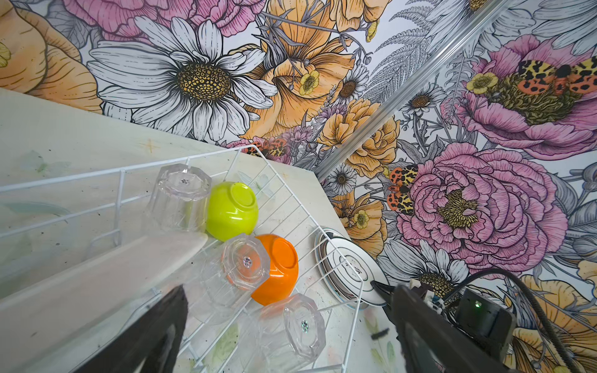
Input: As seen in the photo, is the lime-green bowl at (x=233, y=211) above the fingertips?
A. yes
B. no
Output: A
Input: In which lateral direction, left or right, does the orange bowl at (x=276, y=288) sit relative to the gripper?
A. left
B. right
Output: A
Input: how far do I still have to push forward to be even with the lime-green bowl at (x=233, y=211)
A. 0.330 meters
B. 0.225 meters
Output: B
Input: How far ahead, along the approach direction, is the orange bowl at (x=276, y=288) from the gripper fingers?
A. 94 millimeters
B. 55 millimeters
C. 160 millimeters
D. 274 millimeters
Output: C
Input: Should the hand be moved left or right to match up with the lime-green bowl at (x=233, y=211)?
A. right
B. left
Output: B
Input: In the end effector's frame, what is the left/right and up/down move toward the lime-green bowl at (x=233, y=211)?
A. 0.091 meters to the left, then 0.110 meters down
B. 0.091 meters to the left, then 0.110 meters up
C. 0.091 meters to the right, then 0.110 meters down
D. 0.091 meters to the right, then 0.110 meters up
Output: A
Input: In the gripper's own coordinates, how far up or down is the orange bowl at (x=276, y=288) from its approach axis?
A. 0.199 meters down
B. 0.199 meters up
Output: A
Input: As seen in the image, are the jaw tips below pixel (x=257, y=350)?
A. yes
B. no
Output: B
